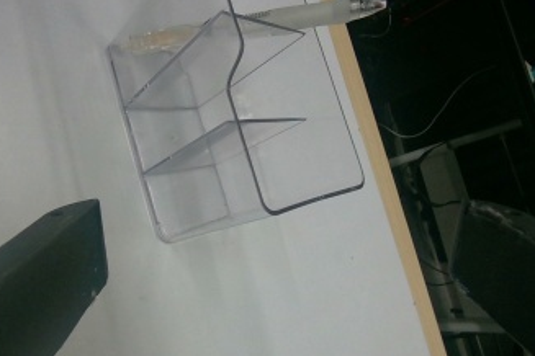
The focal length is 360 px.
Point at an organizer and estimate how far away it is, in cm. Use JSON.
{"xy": [244, 152], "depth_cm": 14.4}
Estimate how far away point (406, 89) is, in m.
1.54
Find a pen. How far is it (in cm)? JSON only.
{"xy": [341, 10], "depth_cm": 16.8}
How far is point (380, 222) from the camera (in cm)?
38.0
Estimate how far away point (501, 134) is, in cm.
135.2
